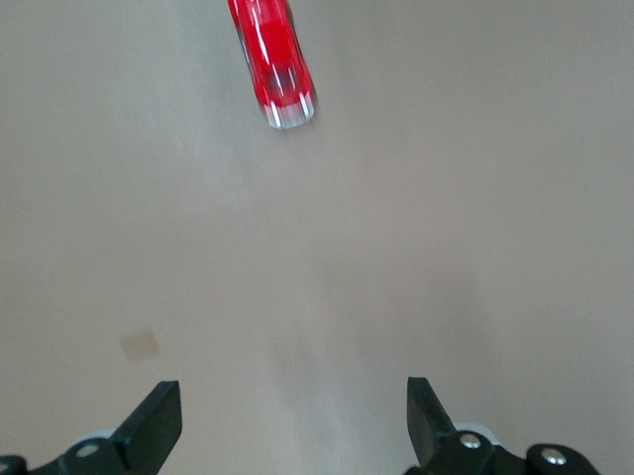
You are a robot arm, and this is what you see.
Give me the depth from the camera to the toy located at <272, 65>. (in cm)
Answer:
29.9 cm
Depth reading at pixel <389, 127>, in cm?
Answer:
32.6 cm
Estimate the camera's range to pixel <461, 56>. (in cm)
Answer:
32.5 cm
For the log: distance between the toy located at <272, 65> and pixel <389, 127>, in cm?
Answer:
10.8 cm
